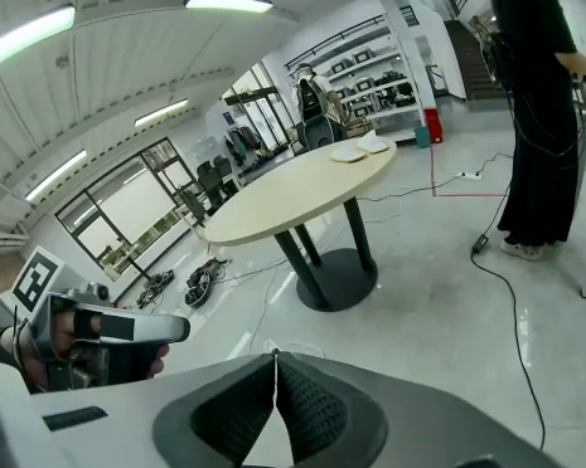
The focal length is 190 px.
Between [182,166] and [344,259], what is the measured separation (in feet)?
17.846

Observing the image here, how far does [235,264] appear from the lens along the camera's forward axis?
209.3 centimetres

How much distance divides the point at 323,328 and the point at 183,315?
1522 mm

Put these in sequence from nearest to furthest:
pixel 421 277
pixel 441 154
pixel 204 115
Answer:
1. pixel 421 277
2. pixel 441 154
3. pixel 204 115

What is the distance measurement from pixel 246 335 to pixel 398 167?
100.91 inches

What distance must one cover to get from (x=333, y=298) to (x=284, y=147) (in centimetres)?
754.9

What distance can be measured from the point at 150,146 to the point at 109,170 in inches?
49.55

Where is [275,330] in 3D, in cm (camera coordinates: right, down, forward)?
(-10.7, 61.7, 112.7)

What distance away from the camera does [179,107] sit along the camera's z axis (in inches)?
158.36

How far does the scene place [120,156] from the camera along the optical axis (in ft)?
11.470

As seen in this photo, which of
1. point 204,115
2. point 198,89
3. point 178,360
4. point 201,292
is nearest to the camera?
point 178,360

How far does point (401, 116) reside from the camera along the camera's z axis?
3434 millimetres

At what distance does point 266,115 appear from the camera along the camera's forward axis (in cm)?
741.5

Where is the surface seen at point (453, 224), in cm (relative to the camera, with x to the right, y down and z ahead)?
(115.2, -9.7, 118.9)

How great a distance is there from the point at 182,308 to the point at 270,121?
798.1cm

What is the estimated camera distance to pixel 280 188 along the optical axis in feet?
2.801

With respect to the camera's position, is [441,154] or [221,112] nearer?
[441,154]

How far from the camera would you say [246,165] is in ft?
19.395

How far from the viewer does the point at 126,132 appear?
321.9 centimetres

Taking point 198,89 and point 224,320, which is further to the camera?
point 198,89

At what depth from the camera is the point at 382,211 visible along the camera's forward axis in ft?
5.557

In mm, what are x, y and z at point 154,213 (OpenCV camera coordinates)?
(-3579, -631, 4294)

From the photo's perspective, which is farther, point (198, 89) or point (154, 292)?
point (198, 89)
